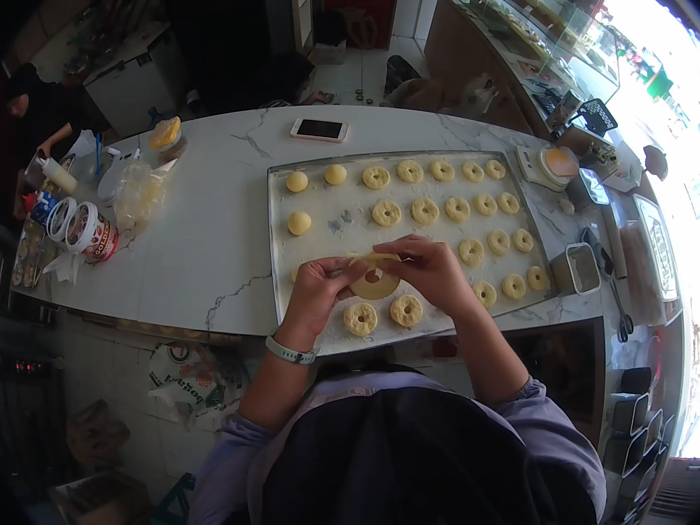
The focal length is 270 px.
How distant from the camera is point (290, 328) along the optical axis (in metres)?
0.313

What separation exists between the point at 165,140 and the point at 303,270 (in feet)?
1.828

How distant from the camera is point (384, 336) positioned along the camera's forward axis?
19.03 inches

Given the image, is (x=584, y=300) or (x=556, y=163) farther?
(x=556, y=163)

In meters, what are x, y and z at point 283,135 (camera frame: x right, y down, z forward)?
(-0.169, -0.318, 0.614)

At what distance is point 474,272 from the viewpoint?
52.2 cm

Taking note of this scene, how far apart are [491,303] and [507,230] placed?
184 mm

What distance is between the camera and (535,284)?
50.8 cm

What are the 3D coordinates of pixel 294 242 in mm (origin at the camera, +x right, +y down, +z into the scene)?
(-112, -41, 536)

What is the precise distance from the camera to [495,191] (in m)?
0.582

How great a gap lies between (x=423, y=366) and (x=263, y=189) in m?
1.111

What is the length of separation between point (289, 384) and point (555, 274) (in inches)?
24.25

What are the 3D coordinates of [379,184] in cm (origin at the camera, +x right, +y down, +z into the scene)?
(6.3, -17.0, 57.0)

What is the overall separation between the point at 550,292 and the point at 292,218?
606 mm

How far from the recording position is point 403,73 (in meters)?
1.493

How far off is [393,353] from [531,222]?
2.928ft

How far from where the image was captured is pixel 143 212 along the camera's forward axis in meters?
0.505

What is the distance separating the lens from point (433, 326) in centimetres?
48.9

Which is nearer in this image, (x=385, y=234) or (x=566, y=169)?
(x=385, y=234)

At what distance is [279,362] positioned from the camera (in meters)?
0.314

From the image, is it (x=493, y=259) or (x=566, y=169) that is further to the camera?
(x=566, y=169)
